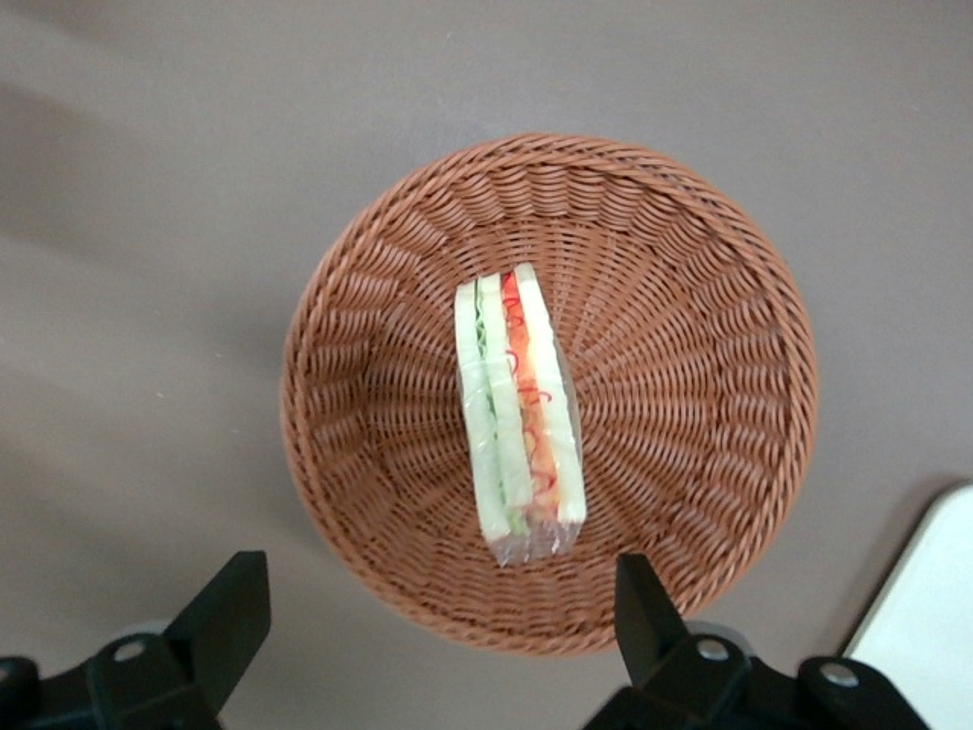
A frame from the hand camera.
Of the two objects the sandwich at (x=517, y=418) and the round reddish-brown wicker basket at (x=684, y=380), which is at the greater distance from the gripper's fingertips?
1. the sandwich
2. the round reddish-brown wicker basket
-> 2
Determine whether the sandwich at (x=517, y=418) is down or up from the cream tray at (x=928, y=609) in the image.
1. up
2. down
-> 1
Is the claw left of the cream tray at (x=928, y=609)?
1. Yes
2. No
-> 1
